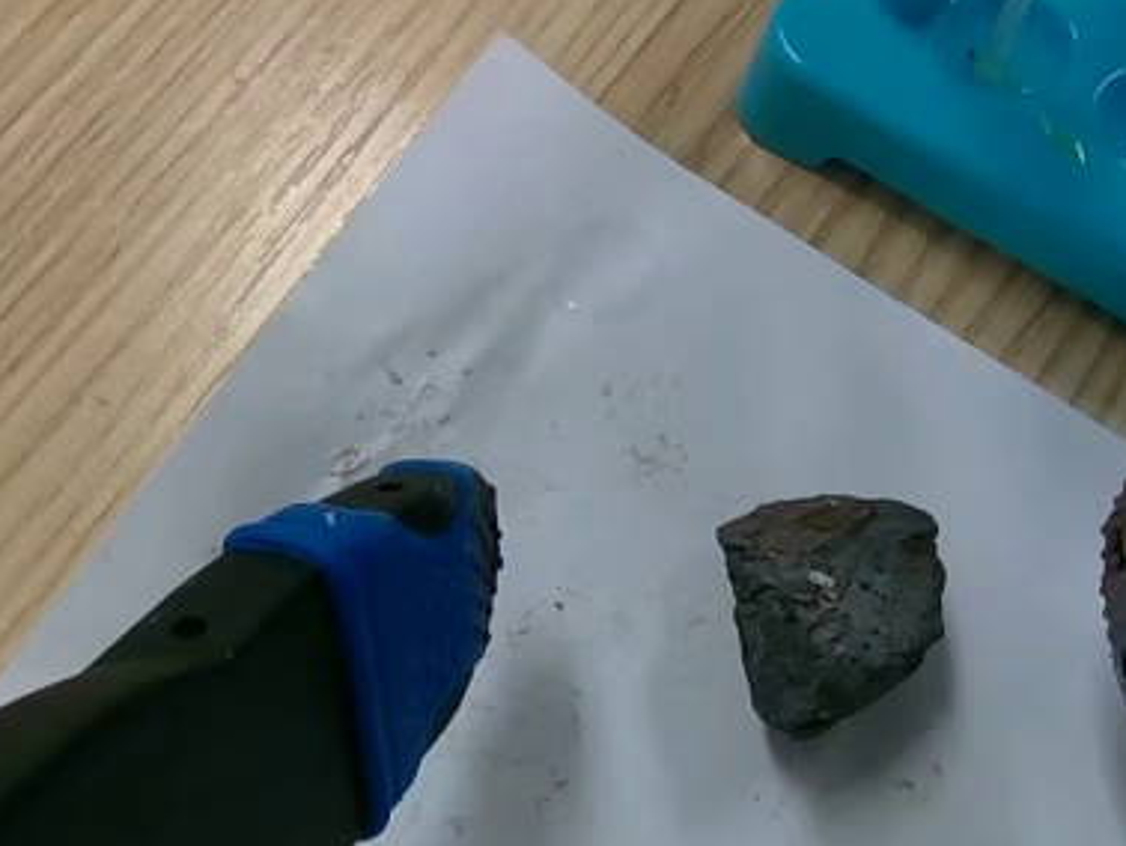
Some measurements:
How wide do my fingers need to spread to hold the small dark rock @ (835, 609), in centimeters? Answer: approx. 2 cm
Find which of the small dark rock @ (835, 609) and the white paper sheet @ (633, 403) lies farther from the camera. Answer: the white paper sheet
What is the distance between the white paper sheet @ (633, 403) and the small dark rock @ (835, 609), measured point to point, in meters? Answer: approx. 0.04 m
